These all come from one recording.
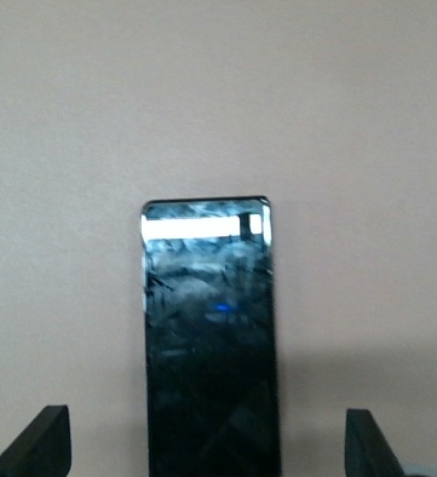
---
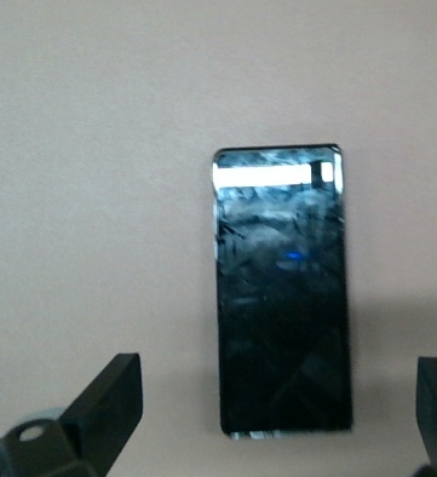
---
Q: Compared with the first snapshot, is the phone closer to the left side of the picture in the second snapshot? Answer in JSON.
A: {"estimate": "no"}
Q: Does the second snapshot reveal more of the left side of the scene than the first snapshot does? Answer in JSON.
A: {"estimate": "yes"}
